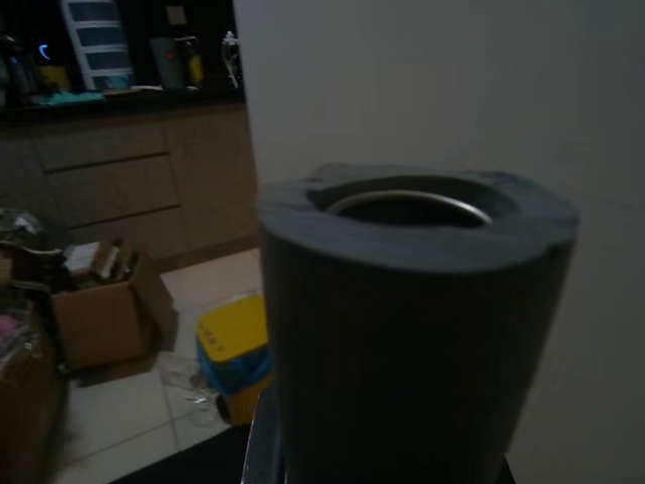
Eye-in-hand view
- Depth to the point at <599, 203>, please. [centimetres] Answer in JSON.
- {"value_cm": 31.6}
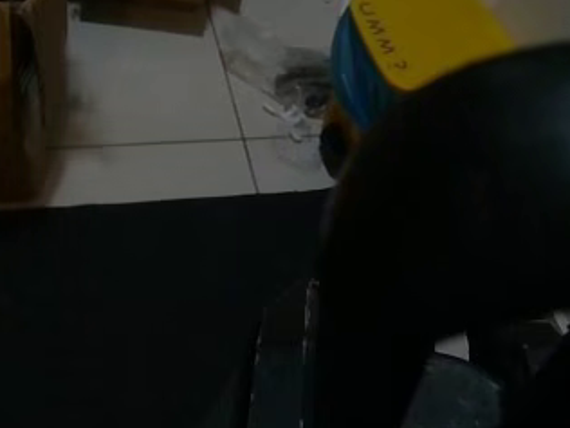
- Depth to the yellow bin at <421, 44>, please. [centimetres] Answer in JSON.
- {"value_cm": 99.2}
